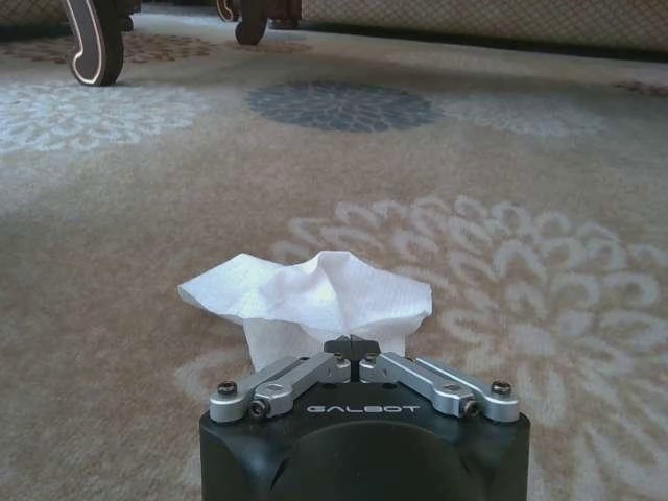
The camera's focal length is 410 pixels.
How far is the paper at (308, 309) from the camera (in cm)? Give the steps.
Actual span ≈ 14.9 cm
Edges: (212, 313), (432, 305)
Span in pixels = sqrt((432 - 212)^2 + (313 - 305)^2) = 220 px
Distance from the camera = focal length * actual span / span in pixels = 410 * 14.9 / 220 = 27.8 cm
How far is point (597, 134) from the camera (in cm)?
68.7
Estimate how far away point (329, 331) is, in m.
0.244
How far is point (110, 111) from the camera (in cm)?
66.1
